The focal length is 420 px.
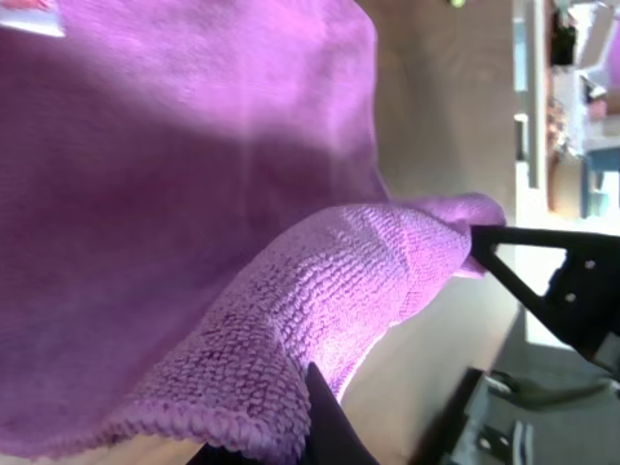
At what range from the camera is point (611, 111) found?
1615mm

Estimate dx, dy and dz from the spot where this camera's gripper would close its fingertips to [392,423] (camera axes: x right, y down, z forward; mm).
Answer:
(82, 139, 291)

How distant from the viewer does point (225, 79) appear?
0.198 meters

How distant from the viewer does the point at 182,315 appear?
18.0 centimetres

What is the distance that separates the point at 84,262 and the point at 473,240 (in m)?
0.216

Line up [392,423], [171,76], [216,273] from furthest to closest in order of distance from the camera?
[392,423], [216,273], [171,76]

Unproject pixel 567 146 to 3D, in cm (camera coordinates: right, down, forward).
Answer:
(68.6, -23.0, 116.4)

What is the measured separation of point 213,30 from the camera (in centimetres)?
19.0

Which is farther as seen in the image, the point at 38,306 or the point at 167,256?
the point at 167,256

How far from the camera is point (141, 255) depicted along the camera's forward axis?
0.164 m

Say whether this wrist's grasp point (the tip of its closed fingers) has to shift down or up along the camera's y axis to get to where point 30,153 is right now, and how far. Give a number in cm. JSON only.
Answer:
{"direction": "up", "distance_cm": 6.0}

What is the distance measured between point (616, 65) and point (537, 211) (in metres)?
0.736

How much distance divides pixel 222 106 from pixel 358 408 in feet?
0.825

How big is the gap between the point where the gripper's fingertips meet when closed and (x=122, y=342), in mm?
90

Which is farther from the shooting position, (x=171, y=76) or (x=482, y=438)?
(x=482, y=438)

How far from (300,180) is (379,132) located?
121 mm

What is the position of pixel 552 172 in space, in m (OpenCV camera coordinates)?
(0.629, -0.157, 1.135)

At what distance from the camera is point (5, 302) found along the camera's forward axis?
12.4cm

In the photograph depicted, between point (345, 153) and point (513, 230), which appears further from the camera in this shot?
point (345, 153)

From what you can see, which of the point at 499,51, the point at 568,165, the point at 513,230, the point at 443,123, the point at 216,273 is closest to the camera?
the point at 216,273

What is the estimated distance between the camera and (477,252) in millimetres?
265

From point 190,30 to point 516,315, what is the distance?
88.4cm

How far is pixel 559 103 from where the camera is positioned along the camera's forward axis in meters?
1.120

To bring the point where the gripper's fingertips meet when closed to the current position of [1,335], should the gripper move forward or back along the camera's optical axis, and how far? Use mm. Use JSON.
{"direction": "forward", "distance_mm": 29}

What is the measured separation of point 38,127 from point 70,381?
8.8 centimetres

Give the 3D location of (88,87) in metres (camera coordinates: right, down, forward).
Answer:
(-0.080, -0.053, 0.146)

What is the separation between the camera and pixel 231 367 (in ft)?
0.247
